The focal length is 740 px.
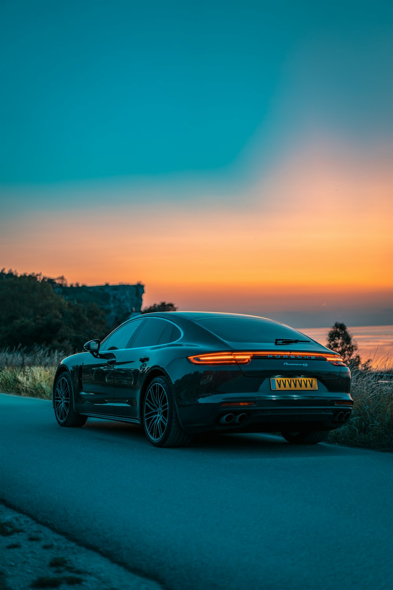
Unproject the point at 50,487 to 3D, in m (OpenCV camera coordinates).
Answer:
(-1.21, 1.59, 6.12)

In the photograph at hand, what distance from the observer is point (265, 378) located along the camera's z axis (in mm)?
7750

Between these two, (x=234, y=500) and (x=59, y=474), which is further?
(x=59, y=474)

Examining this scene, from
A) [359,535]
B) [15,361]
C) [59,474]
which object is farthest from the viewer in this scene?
[15,361]

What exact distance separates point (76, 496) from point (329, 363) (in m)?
3.54

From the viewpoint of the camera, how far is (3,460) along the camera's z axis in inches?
298

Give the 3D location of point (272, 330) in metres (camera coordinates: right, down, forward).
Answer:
(0.89, 0.42, 8.68)

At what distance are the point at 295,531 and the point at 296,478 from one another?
173 cm

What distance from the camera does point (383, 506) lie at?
5.32 meters

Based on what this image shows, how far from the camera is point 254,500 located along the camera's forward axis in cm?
554

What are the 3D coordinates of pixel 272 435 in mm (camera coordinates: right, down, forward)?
(1008, 1860, 9789)

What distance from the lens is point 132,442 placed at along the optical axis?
8.86 m

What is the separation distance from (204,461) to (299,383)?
4.51 ft

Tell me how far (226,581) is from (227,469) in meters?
3.07

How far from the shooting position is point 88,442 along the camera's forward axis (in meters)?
8.88

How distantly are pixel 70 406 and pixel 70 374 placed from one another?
0.48 meters

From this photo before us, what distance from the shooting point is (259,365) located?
775 cm

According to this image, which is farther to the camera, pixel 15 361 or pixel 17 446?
pixel 15 361

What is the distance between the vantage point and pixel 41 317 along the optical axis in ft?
165

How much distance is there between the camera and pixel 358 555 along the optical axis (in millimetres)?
4152

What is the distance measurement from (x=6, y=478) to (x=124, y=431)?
12.5 ft

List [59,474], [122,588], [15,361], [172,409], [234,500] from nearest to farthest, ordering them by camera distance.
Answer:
[122,588], [234,500], [59,474], [172,409], [15,361]

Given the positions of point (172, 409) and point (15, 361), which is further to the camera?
point (15, 361)
